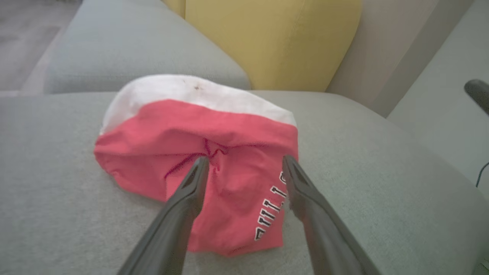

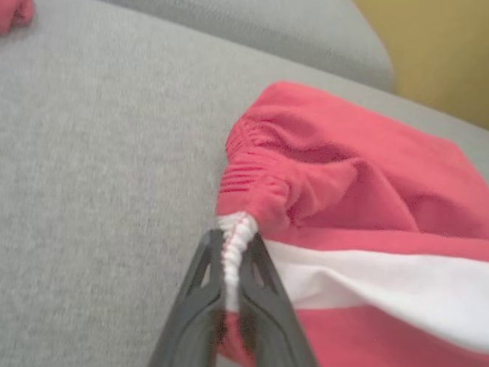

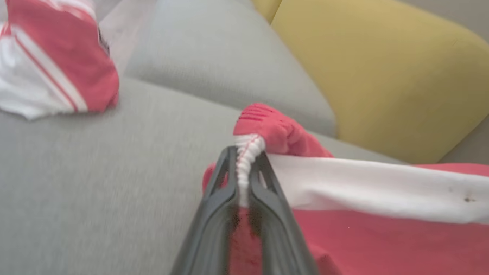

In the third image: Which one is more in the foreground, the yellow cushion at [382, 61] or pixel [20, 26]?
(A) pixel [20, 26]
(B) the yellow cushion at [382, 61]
(A) pixel [20, 26]
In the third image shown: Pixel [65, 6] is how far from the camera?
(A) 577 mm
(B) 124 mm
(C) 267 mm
(C) 267 mm
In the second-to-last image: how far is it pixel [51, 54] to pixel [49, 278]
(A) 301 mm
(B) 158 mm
(B) 158 mm
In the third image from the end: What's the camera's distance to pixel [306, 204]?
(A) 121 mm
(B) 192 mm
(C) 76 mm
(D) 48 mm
(C) 76 mm
